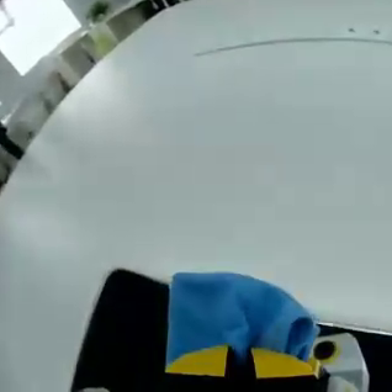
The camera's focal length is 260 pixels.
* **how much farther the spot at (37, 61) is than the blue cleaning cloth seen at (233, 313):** 137.9 inches
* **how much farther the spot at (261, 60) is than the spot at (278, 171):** 4.1 inches
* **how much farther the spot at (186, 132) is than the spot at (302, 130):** 2.5 inches
